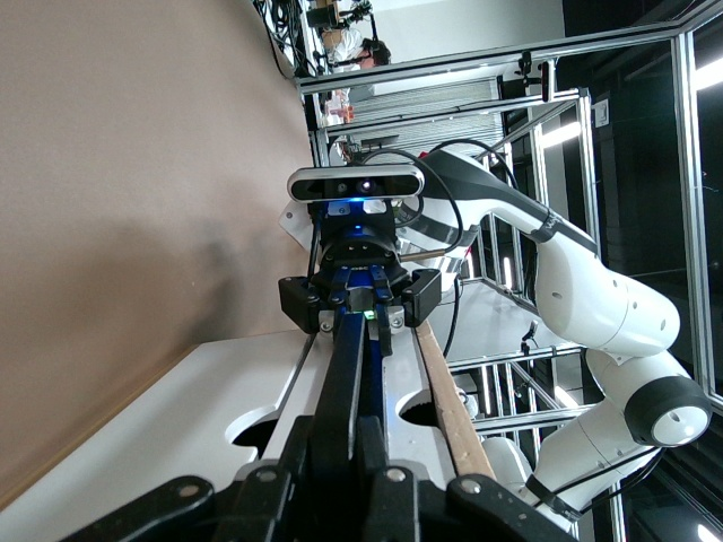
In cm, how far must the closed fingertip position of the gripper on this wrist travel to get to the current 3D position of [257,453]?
5.3

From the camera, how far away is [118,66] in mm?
336

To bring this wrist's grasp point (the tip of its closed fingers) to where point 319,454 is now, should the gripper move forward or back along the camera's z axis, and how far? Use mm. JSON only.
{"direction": "back", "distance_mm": 39}

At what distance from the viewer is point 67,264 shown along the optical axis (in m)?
0.250

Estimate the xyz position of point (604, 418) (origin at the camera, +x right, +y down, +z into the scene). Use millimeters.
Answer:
(363, 216, 657)

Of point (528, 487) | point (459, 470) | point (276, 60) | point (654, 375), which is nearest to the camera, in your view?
point (459, 470)

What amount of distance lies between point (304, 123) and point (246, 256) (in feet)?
2.880

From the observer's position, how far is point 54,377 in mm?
228

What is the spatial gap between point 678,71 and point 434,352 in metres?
1.492

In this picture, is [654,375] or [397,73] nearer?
[654,375]

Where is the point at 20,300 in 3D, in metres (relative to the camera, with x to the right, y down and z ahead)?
(-0.170, 0.012, 0.214)

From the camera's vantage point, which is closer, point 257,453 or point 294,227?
point 257,453

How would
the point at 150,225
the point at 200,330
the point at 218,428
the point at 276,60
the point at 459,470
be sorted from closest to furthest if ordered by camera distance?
the point at 459,470 < the point at 218,428 < the point at 150,225 < the point at 200,330 < the point at 276,60

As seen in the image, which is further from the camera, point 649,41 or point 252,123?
point 649,41

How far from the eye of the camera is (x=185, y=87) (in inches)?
18.23

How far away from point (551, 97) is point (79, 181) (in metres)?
1.393

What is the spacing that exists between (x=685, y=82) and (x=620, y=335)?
3.749 ft

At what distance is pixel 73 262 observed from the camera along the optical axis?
25.6cm

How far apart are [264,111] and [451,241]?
0.507m

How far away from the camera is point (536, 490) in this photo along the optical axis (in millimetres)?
703

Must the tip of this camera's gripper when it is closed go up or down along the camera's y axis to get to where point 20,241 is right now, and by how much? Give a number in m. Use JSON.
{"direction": "up", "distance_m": 0.080}

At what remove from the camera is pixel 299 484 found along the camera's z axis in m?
0.128

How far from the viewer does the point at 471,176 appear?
50.5 cm

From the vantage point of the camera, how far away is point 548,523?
0.097 metres

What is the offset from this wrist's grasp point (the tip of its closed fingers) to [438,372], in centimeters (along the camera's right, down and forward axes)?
(5.2, -0.8, 8.1)

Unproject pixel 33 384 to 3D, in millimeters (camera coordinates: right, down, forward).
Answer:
(-164, 54, 214)

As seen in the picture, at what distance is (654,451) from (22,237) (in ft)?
2.509
